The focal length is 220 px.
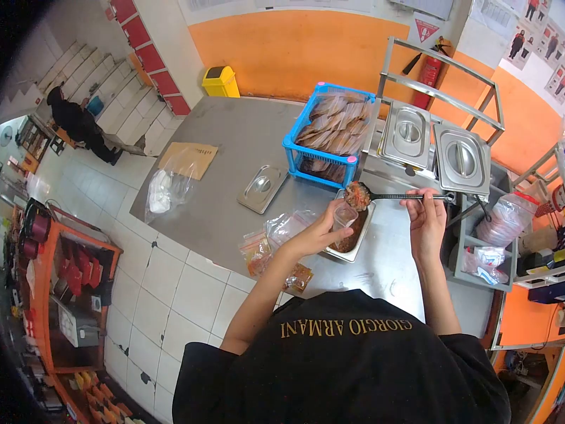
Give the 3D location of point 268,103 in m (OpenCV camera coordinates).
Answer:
(-0.072, -0.482, 0.876)

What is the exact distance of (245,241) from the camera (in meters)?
0.647

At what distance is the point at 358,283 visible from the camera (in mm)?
575

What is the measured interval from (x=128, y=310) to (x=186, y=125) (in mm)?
1671

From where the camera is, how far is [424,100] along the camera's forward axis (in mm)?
1240

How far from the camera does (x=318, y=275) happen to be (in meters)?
0.600

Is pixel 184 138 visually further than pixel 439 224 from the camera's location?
Yes

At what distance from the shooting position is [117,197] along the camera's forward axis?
199.6cm

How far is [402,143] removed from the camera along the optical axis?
429mm

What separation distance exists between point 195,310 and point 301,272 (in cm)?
125.1

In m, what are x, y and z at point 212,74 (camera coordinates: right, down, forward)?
(-0.752, -1.385, 1.800)

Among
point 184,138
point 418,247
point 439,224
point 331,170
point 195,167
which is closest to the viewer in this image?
point 439,224

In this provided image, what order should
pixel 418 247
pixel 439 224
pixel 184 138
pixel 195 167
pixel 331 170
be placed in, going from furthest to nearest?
pixel 184 138 > pixel 195 167 > pixel 331 170 > pixel 418 247 > pixel 439 224

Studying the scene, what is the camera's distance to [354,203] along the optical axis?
13.37 inches

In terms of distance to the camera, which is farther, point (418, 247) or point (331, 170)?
point (331, 170)

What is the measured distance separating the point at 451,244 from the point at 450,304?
1.166 feet

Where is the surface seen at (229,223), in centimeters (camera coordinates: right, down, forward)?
(-17.7, 3.7, 70.3)

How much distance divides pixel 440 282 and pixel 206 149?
865 millimetres

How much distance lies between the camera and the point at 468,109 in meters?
0.376

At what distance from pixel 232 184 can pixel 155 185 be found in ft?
0.971

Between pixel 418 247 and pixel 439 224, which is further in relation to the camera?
pixel 418 247

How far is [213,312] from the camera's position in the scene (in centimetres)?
141.3

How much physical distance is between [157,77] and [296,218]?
7.071ft
